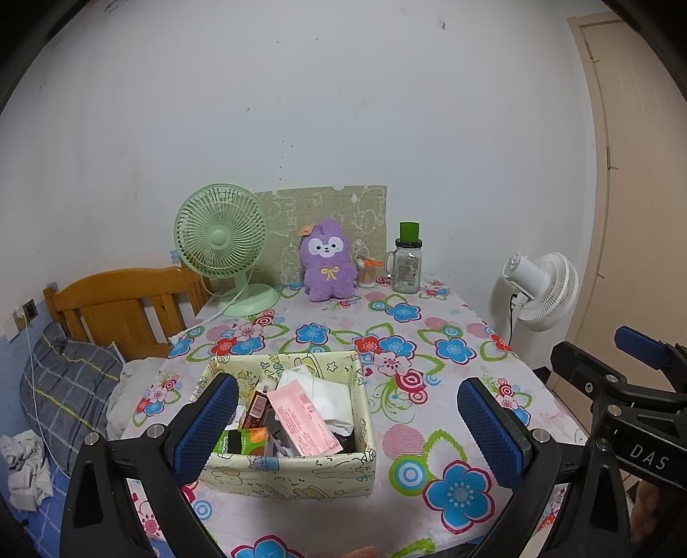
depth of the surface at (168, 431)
6.4 centimetres

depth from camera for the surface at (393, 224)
76.6 centimetres

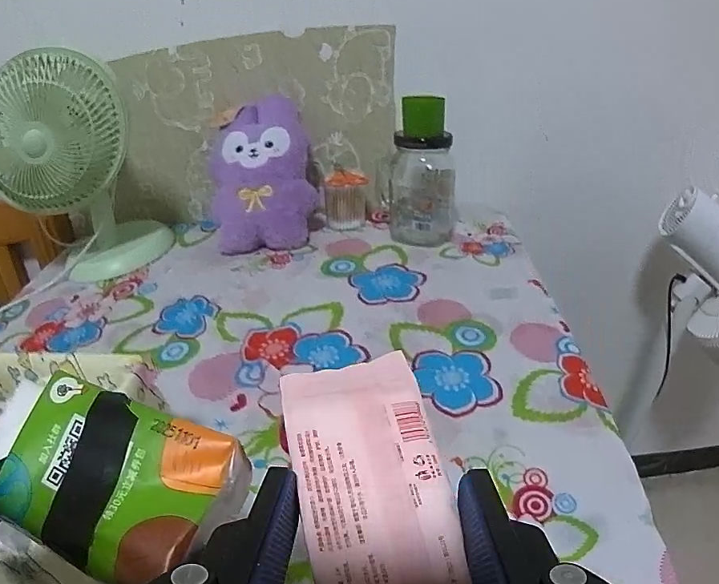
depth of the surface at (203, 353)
44.5 centimetres

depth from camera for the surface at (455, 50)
63.3 centimetres

